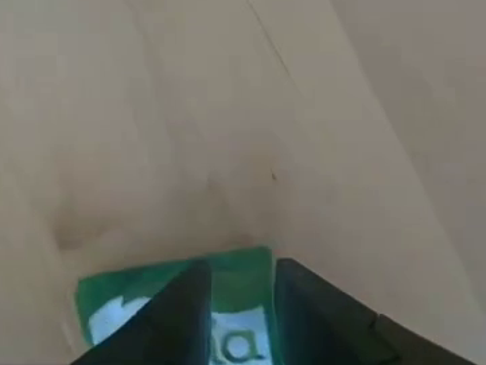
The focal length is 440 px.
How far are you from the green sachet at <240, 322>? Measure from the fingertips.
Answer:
About 1.2cm.
